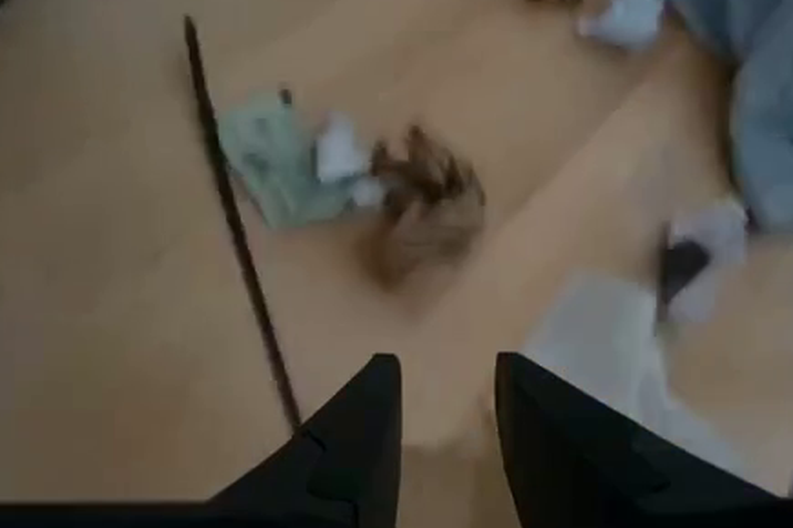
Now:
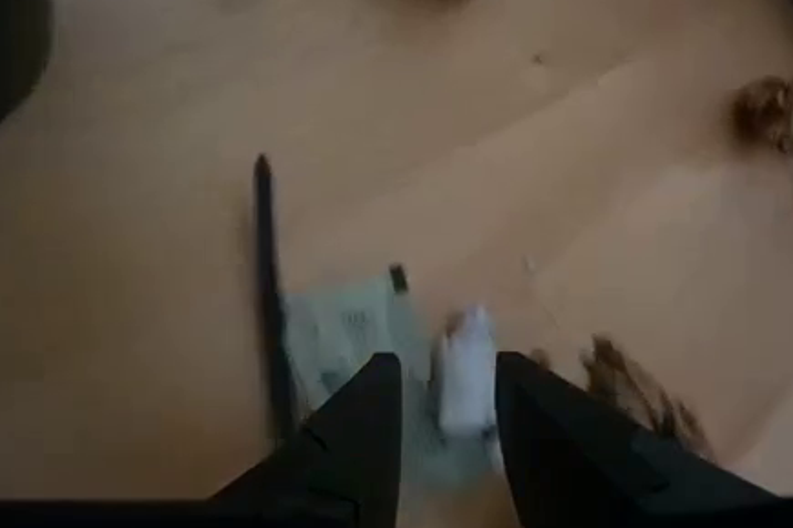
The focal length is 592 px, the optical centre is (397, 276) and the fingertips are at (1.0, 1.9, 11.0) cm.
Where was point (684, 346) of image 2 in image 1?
[479, 139]
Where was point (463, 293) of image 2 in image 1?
[330, 106]
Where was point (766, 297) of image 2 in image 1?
[542, 110]
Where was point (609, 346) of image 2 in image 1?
[418, 130]
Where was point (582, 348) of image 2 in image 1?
[402, 132]
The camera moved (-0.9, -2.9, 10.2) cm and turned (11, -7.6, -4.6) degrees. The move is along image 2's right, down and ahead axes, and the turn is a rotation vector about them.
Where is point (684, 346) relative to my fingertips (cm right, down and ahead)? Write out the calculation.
In image 1: (479, 139)
Lens distortion: small
Corrected for the turn = (479, 139) rotated by (-11, 7.6, 4.6) degrees = (564, 263)
Shift in x = 564 - 684 = -120 px
Pixels from centre = 564 - 397 = 167 px
Depth = (focal length * move right - pixels from centre * move ahead) / shift = (592 * (-0.9) - 167 * 10.2) / (-120) = (-532.8 - 1703.4) / (-120) = -2236.2 / (-120) = 18.6 cm
Right of the camera = (x - centre x) * depth / focal length = (684 - 397) * 18.6 / 592 = 9.0 cm
Down from the camera = (y - centre y) * depth / focal length = (346 - 276) * 18.6 / 592 = 2.2 cm
Offset = (right, down, depth) - fingertips = (9.0, 2.2, 18.6) - (1.0, 1.9, 11.0) = (8.0, 0.3, 7.6) cm
Between the fingers? no
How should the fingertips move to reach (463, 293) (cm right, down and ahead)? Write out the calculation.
In image 1: (330, 106)
Lens distortion: small
Corrected for the turn = (330, 106) rotated by (-11, 7.6, 4.6) degrees = (419, 223)
Shift in y = 223 - 293 = -70 px
Pixels from centre = 223 - 276 = -53 px
Depth = (focal length * move down - pixels from centre * move ahead) / shift = (592 * (-2.9) - (-53) * 10.2) / (-70) = (-1716.8 - (-540.6)) / (-70) = -1176.2 / (-70) = 16.8 cm
Right of the camera = (x - centre x) * depth / focal length = (463 - 397) * 16.8 / 592 = 1.9 cm
Down from the camera = (y - centre y) * depth / focal length = (293 - 276) * 16.8 / 592 = 0.5 cm
Offset = (right, down, depth) - fingertips = (1.9, 0.5, 16.8) - (1.0, 1.9, 11.0) = (0.9, -1.4, 5.8) cm
Between the fingers? no
